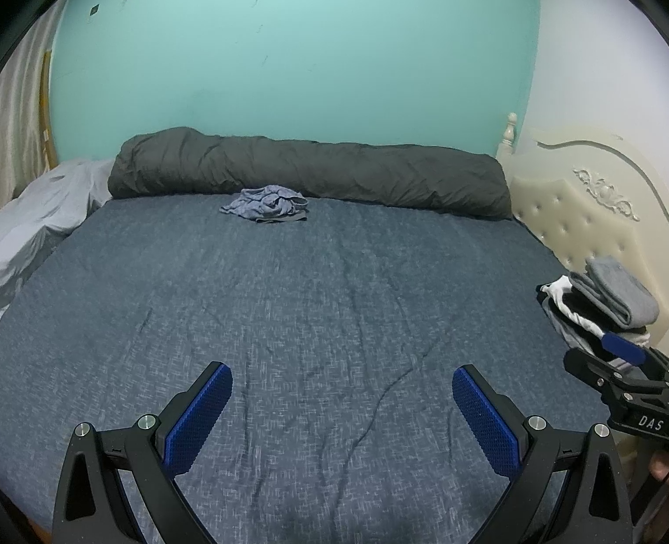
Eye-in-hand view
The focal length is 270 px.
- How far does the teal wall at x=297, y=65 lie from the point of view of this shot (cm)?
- about 90.6cm
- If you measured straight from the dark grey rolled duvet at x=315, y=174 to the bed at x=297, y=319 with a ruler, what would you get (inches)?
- about 24.5in
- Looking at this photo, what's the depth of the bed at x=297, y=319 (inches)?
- about 20.4in
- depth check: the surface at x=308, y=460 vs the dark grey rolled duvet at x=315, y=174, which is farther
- the dark grey rolled duvet at x=315, y=174
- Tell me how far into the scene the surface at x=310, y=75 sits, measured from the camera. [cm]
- about 94.4cm
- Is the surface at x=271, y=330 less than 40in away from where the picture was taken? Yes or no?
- yes
